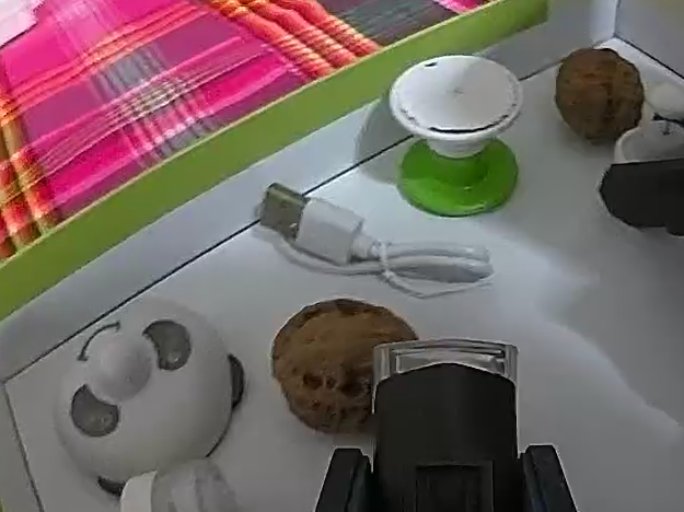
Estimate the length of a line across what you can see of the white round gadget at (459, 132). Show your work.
Real size ≈ 4.3 cm
Edge pixels: (450, 56), (470, 213)
Size in pixels = sqrt((470 - 450)^2 + (213 - 56)^2) = 158 px
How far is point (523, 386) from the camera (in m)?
0.154
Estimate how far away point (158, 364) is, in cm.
14.0
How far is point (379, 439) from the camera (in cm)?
11.5
